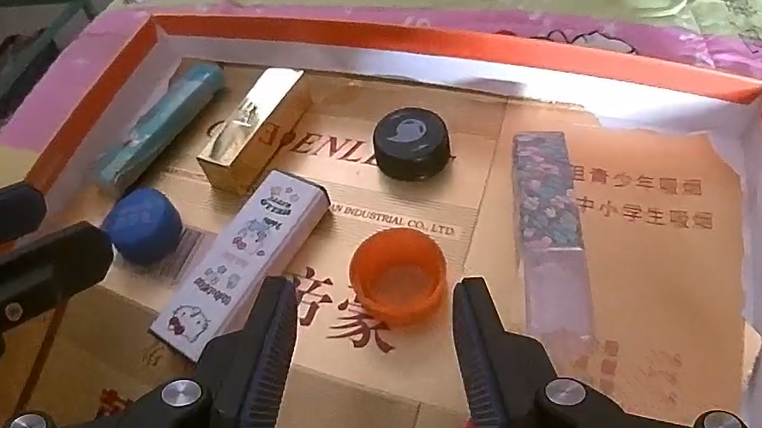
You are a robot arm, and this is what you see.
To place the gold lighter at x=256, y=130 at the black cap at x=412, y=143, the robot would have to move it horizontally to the right in the image.
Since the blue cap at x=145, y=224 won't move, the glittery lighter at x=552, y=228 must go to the left in the image to meet it.
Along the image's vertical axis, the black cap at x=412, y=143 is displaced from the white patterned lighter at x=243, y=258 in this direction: up.
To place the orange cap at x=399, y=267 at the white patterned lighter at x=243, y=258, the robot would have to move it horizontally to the left in the image.
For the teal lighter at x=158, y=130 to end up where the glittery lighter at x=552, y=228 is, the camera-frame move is 15.4 cm to the right, 3.4 cm down and 7.0 cm back.
